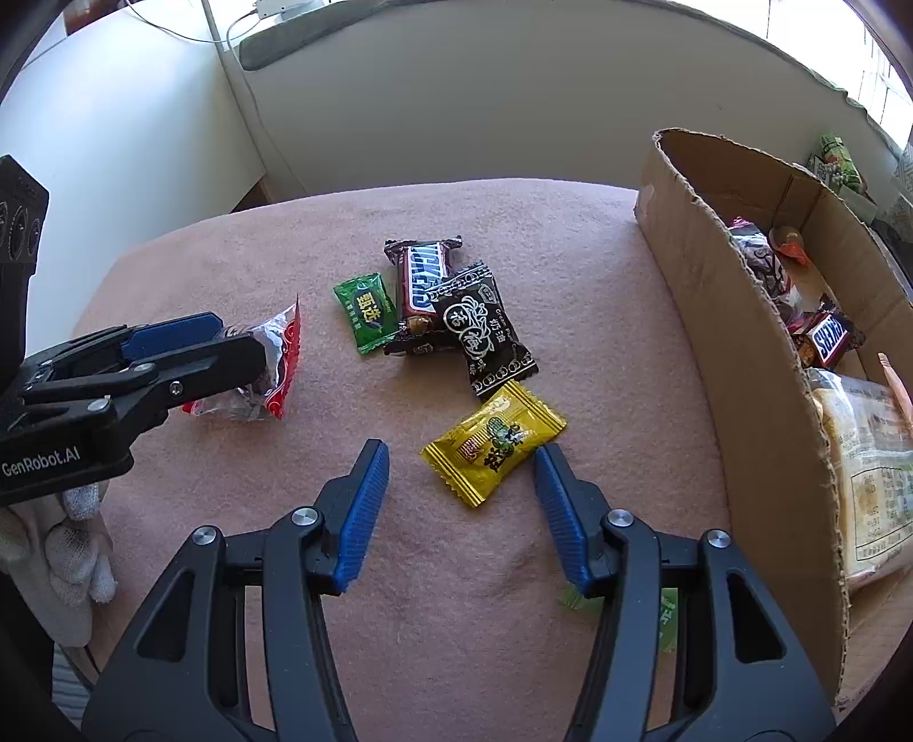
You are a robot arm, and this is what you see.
Query: Report the vector from the camera to the yellow candy as three numbers in centimetres, with axes x right, y down, z forward.
Result: 0.8, 3.0, 11.7
